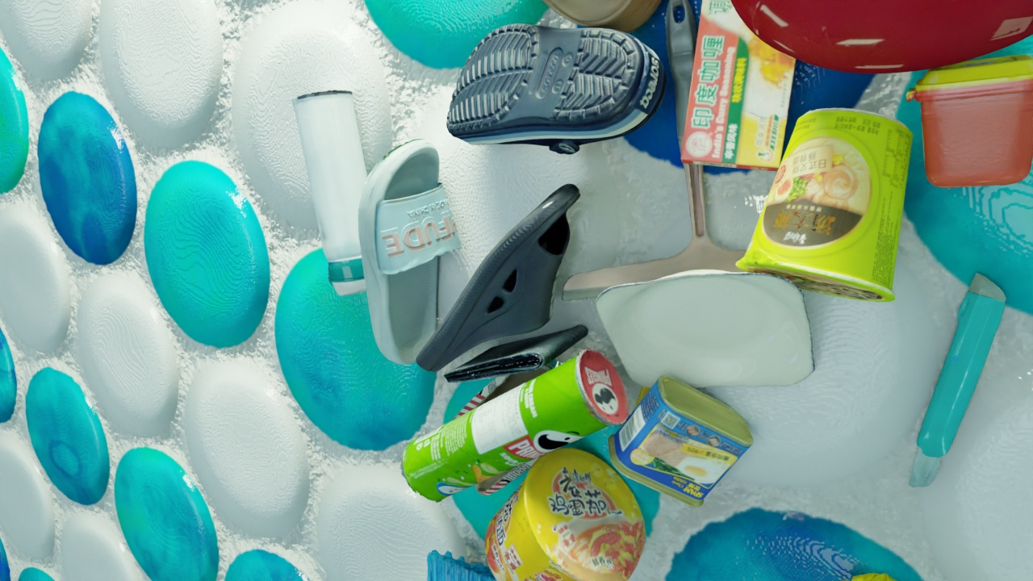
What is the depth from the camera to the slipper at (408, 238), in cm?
77.8
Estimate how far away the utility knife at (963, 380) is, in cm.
57.8
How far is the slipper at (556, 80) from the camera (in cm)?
66.0
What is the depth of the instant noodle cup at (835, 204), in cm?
54.7
